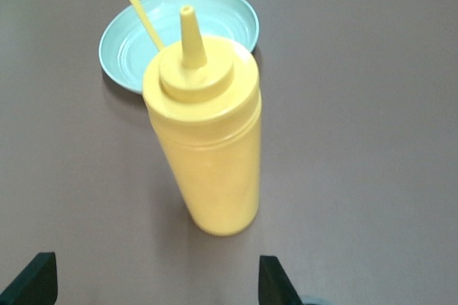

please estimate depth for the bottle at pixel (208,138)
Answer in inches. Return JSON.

{"value_in": 7}

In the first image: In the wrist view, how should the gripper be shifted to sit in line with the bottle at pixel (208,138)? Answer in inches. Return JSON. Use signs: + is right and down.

{"right_in": 1, "down_in": -2}

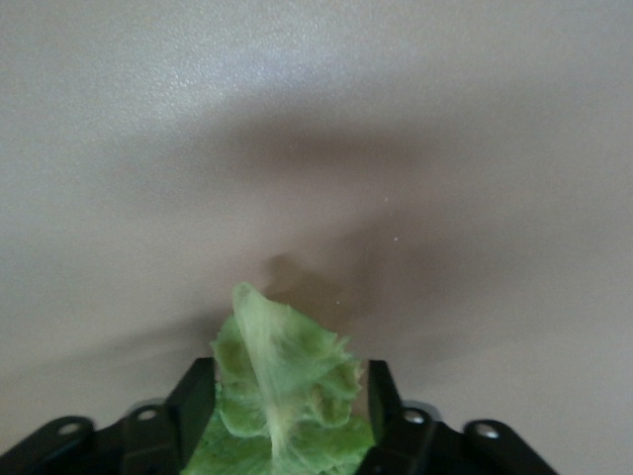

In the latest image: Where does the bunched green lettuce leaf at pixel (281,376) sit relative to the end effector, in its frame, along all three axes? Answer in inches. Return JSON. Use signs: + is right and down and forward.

{"right_in": 0, "down_in": 0, "forward_in": -1}

